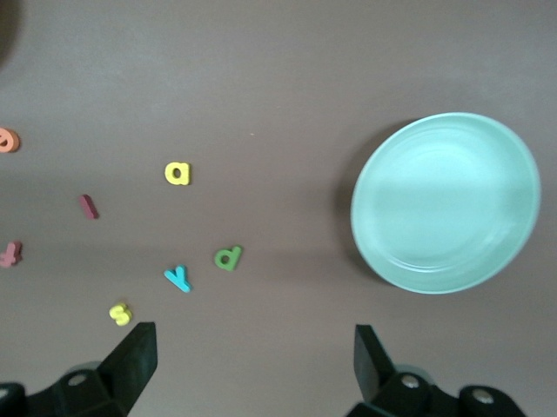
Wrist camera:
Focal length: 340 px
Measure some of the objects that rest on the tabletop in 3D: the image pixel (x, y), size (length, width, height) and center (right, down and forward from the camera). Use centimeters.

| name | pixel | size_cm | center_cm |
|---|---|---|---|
| turquoise plate | [448, 201] | [19.3, 19.3, 2.6] | [17.9, -0.2, 36.9] |

